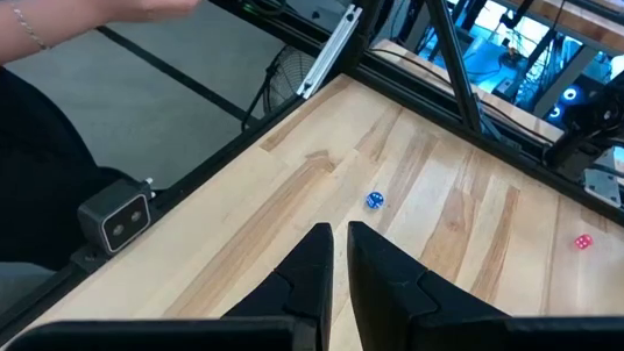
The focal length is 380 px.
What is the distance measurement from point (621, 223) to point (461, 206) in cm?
25.1

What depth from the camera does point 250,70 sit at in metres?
2.08

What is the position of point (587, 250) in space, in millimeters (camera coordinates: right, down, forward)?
(349, 95, 475)

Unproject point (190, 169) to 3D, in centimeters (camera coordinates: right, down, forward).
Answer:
(-48.8, -2.5, 151.9)

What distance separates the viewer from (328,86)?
1.910ft

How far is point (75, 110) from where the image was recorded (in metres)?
1.57

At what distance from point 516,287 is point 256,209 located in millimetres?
292

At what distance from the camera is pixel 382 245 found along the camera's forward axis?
0.294ft

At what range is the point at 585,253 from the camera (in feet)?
1.54

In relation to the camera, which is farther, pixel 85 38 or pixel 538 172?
pixel 85 38

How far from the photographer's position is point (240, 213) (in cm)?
38.5

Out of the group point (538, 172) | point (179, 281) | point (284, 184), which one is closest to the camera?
point (179, 281)

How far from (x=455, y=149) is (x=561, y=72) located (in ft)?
3.75

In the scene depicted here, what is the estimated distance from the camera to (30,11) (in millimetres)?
391

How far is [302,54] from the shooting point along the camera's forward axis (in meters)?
0.65

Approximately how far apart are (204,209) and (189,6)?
0.25m

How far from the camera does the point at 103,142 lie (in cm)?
150.2

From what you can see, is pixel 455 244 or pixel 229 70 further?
pixel 229 70

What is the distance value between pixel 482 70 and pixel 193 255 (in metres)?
2.31

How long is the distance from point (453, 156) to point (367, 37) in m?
0.22

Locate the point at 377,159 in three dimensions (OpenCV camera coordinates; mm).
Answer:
(85, -20, 494)

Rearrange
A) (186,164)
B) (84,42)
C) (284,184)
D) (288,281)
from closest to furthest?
(288,281)
(284,184)
(186,164)
(84,42)

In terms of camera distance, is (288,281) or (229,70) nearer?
(288,281)
